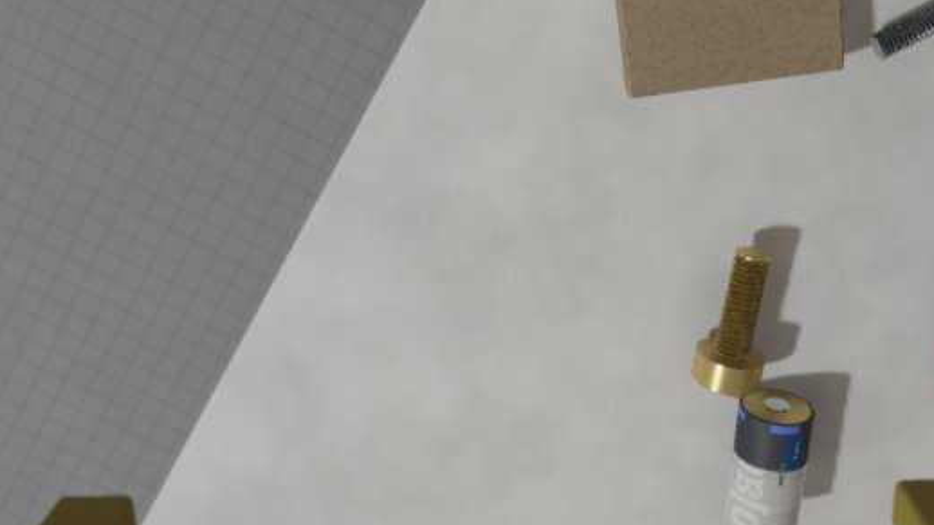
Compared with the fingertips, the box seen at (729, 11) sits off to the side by eighty-three millimetres right.
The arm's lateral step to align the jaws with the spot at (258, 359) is one hundred fifteen millimetres left.
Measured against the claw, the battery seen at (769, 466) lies right.
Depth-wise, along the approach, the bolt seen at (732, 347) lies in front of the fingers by two hundred sixty-six millimetres.
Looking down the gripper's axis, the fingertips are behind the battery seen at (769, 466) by two hundred fifty-seven millimetres.
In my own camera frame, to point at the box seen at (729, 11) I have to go up.
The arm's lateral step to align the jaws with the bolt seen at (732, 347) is ninety-two millimetres right.
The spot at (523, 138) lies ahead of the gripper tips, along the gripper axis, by two hundred eighty-six millimetres.
